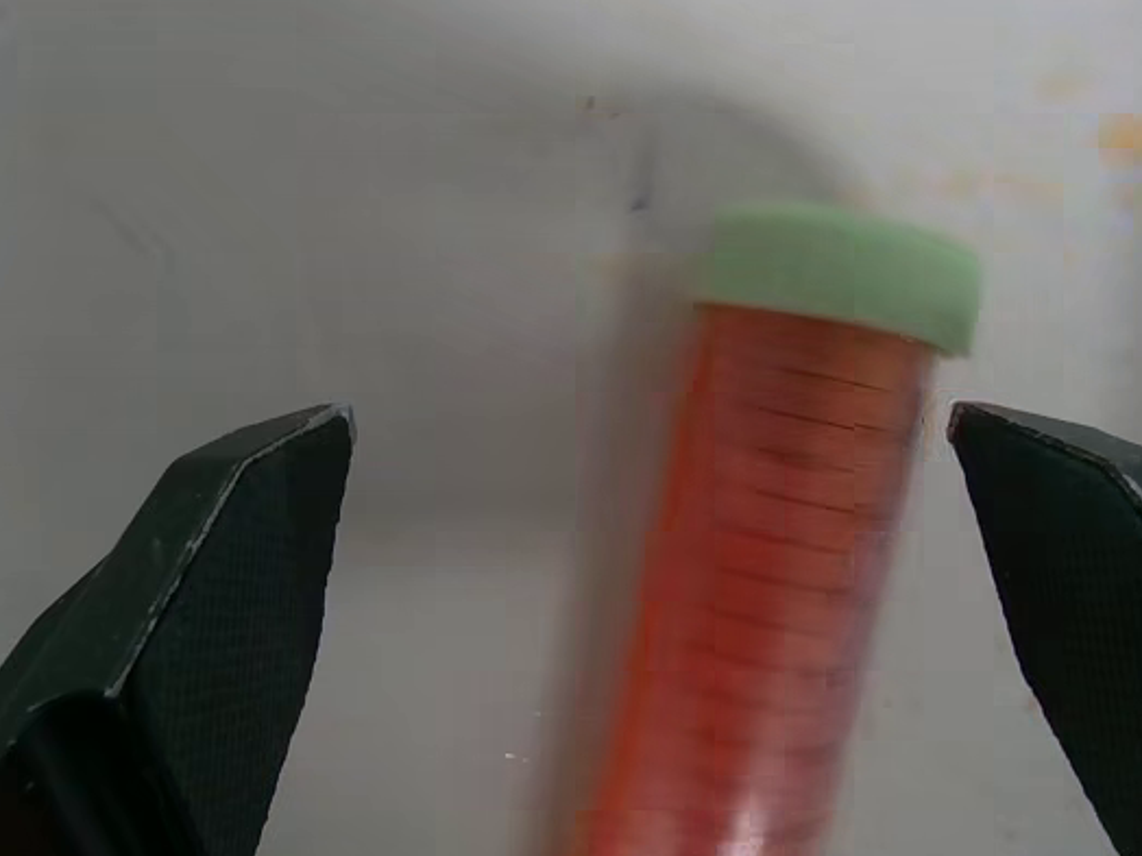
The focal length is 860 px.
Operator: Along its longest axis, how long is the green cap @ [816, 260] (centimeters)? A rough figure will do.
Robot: 3 centimeters
